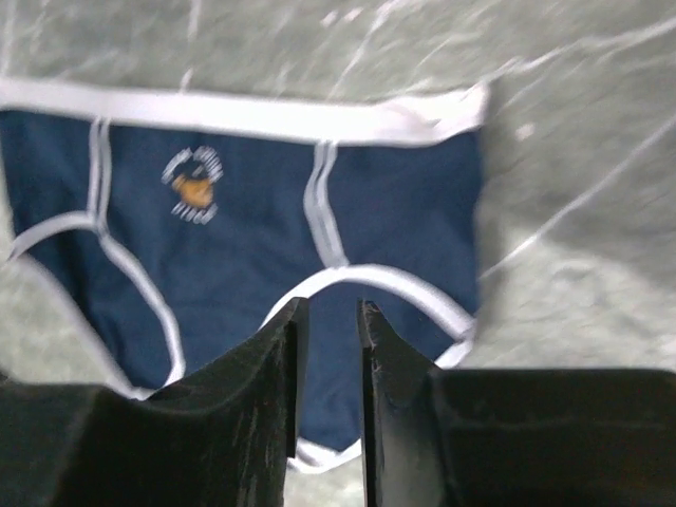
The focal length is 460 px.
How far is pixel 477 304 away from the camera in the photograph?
206 millimetres

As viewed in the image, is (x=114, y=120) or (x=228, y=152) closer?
(x=228, y=152)

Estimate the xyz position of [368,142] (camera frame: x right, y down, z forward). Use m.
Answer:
(0.013, -0.049, 0.202)

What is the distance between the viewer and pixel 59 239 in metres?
0.304

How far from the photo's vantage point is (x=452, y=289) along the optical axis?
0.208 m

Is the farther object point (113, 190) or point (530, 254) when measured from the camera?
point (113, 190)

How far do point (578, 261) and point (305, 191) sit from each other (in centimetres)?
12.4

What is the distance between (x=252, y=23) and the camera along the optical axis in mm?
207

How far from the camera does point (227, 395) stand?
74 millimetres

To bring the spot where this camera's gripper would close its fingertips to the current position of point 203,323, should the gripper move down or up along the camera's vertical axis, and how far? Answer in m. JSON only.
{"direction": "down", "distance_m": 0.024}

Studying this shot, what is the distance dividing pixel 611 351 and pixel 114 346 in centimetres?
30.9

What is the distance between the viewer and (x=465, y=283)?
0.205m

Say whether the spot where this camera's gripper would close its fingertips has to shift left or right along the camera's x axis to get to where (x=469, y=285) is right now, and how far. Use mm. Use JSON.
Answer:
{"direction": "right", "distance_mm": 61}

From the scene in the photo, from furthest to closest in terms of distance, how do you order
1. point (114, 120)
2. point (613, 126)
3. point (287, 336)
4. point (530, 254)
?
point (114, 120)
point (530, 254)
point (613, 126)
point (287, 336)

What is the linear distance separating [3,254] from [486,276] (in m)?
0.358

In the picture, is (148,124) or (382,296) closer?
(382,296)

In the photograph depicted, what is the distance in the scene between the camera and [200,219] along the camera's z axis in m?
0.249

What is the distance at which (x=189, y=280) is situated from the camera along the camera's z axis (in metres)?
0.264

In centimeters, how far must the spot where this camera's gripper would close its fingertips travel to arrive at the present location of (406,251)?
7.2

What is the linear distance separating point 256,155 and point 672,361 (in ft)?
0.666

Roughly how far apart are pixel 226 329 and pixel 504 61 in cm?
20.0

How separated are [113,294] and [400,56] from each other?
0.774 feet

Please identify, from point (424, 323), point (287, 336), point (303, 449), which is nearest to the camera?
point (287, 336)

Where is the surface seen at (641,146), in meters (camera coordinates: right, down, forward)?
(0.109, -0.038, 0.159)

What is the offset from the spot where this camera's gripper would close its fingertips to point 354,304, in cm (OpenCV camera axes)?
(1.0, 0.8, 8.1)

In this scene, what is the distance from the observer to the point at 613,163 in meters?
0.165

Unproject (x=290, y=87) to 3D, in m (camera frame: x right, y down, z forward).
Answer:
(-0.021, -0.076, 0.209)
